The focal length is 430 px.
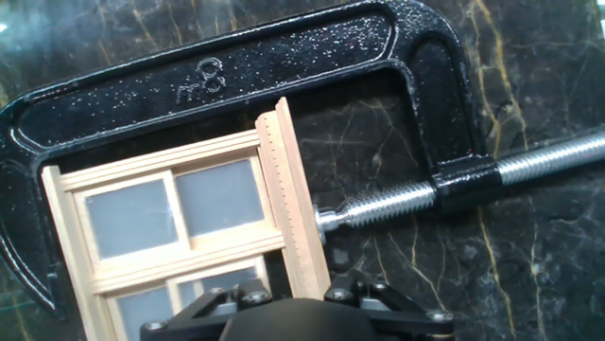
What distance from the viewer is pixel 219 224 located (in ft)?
0.862

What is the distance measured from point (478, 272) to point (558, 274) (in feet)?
0.165

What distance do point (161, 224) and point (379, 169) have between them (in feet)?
0.449

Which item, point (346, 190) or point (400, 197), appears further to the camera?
point (346, 190)

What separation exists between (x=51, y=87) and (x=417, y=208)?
225 millimetres

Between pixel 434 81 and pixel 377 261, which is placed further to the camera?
pixel 377 261

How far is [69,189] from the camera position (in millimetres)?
249

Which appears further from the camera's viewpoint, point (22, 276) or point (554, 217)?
point (554, 217)

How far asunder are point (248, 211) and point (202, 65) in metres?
0.091

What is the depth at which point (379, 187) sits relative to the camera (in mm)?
267

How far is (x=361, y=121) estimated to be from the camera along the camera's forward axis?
0.265 meters

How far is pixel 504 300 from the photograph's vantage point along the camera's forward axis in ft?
0.888

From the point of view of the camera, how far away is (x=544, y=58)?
264mm

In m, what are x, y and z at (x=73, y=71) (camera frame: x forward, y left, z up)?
(0.260, 0.141, 0.058)

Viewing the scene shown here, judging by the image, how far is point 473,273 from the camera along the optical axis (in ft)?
0.885

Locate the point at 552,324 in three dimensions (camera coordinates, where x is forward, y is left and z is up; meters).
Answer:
(0.272, -0.157, -0.100)

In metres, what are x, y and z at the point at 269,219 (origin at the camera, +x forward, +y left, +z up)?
(0.262, 0.022, -0.032)

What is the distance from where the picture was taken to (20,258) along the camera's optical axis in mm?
249

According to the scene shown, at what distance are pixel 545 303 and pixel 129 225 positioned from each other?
0.860 ft

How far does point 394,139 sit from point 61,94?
201 millimetres

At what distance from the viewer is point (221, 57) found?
0.252m
